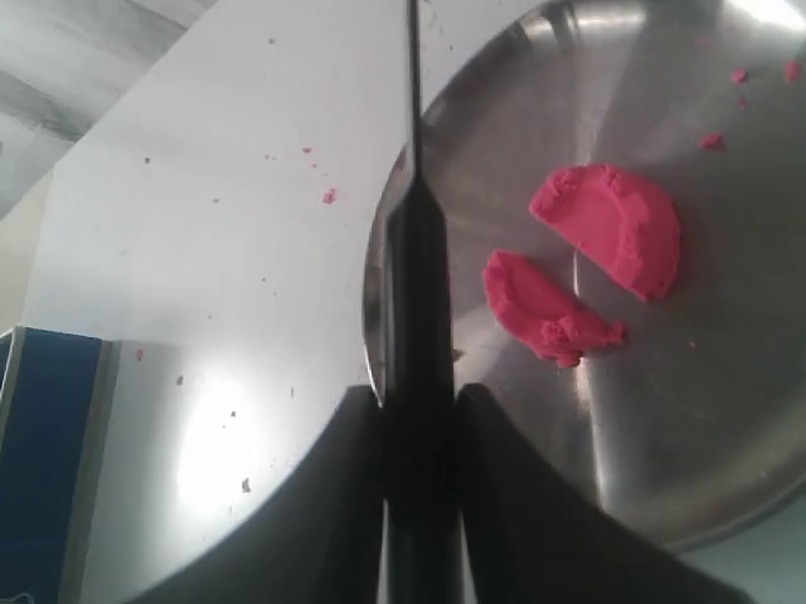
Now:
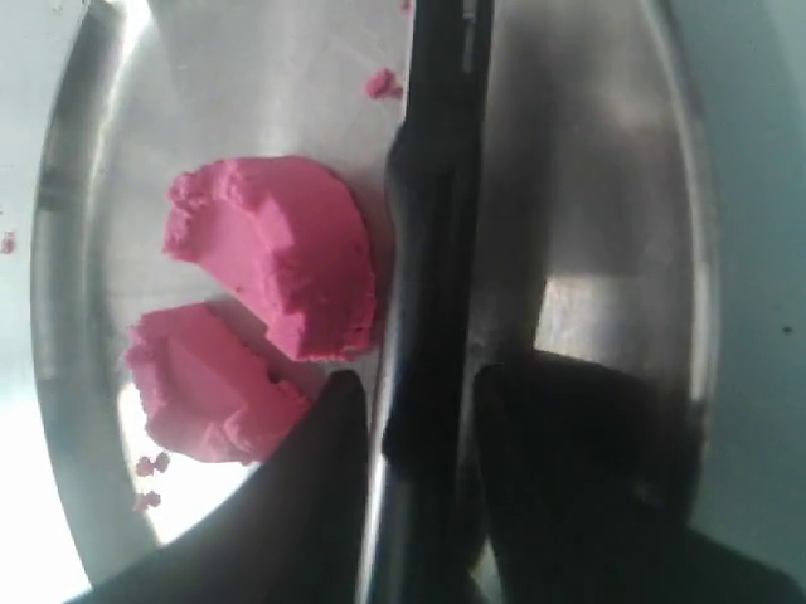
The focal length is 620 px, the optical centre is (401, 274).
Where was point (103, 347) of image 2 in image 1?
hidden
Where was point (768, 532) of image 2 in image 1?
out of view
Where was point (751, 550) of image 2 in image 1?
out of view
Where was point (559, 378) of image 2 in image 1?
out of view
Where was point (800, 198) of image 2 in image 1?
out of view
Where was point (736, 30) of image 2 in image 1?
out of view
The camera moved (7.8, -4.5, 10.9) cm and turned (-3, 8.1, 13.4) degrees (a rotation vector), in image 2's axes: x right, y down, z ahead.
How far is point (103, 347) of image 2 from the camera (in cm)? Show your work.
In image 1: hidden, so can't triangulate
Depth ≈ 25.7 cm
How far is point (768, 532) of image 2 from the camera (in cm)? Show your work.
In image 1: out of view, so can't triangulate
Depth ≈ 10.3 cm
